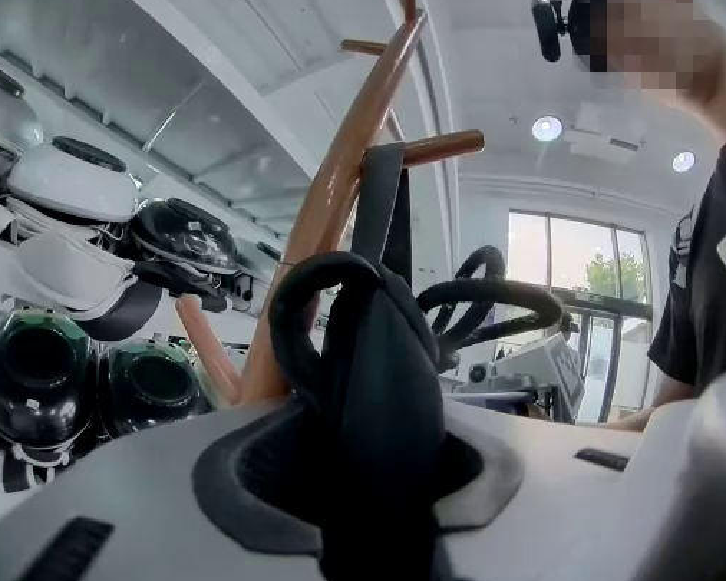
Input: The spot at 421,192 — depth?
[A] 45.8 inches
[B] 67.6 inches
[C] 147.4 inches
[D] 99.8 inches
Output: B
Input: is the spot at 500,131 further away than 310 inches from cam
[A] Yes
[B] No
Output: B
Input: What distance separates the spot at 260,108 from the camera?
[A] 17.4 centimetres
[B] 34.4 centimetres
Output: B
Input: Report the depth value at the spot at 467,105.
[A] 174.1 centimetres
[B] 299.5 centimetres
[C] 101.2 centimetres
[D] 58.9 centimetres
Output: B
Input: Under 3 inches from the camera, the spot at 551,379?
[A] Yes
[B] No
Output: B
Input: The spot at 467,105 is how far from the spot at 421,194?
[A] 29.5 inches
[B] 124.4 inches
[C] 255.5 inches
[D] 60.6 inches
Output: B
